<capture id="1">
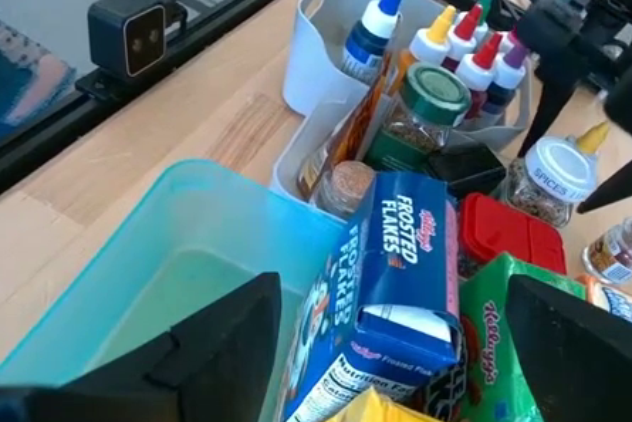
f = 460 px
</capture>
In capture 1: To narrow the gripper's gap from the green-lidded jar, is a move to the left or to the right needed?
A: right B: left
A
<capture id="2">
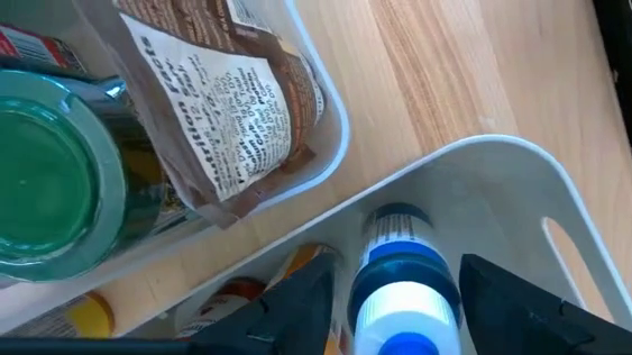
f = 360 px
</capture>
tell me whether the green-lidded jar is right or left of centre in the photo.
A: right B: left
B
